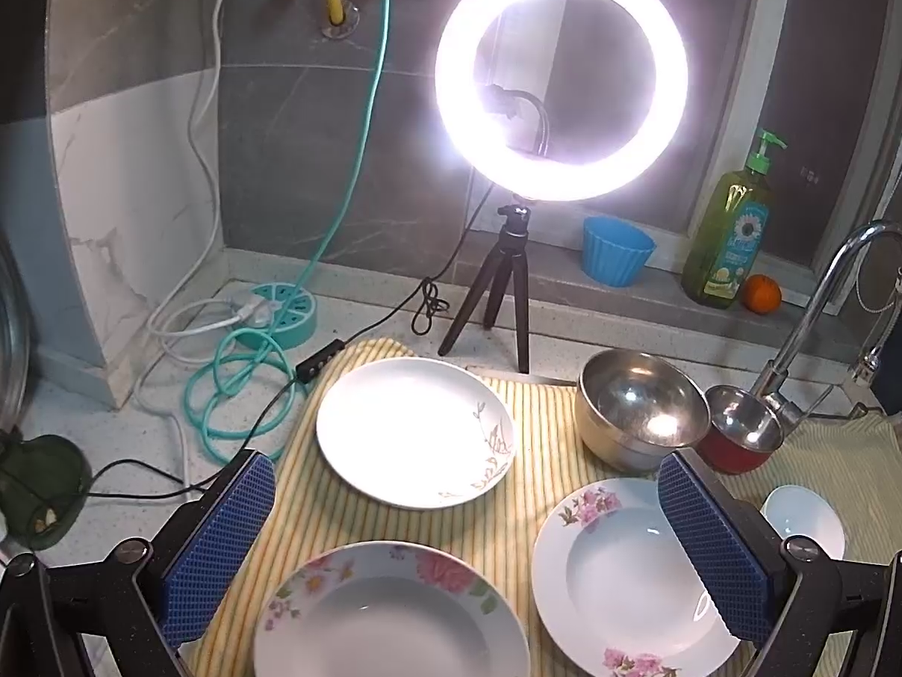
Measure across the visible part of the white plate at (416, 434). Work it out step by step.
Real span ≈ 18.0 cm
Edge pixels: (316, 433), (515, 433)
Span in the image = 515 − 316 = 199 px
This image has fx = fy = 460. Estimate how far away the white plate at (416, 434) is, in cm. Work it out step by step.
Distance from the camera = focal length × real span ÷ span in the image = 460 × 18.0 ÷ 199 = 41.6 cm
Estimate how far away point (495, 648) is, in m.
0.251
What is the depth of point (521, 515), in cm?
36.6
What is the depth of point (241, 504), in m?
0.088
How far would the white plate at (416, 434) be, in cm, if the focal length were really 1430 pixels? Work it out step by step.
Distance from the camera = focal length × real span ÷ span in the image = 1430 × 18.0 ÷ 199 = 129.3 cm
